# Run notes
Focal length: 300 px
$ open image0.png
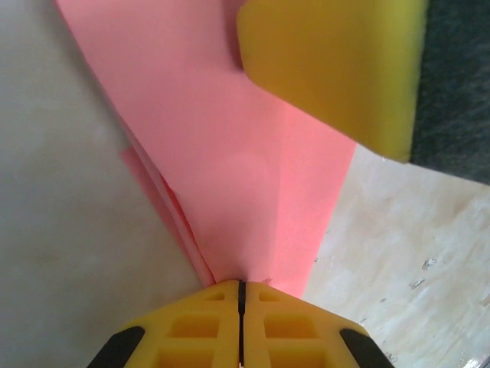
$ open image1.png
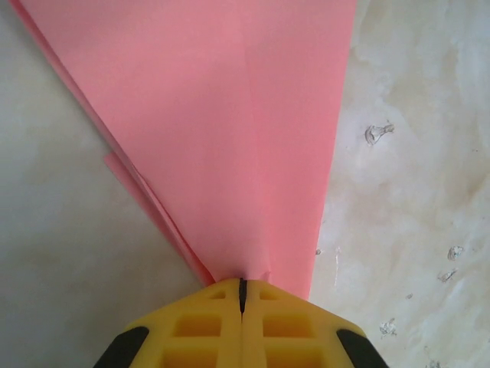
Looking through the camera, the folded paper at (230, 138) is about 8.6 cm away.
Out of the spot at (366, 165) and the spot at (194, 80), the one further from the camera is the spot at (366, 165).
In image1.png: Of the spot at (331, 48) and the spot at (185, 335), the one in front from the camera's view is the spot at (185, 335).
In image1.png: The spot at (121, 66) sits 7.3 cm from the camera.
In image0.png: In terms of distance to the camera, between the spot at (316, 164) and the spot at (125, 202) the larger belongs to the spot at (316, 164).
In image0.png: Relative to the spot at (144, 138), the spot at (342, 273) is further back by 4.9 cm.
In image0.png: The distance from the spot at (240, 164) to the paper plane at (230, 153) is 0.4 cm.
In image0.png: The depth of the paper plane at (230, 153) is 7.9 cm.
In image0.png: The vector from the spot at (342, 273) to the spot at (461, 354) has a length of 15.8 cm.
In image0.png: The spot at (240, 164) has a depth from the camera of 8.1 cm.
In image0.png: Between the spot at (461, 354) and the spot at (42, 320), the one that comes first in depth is the spot at (42, 320).
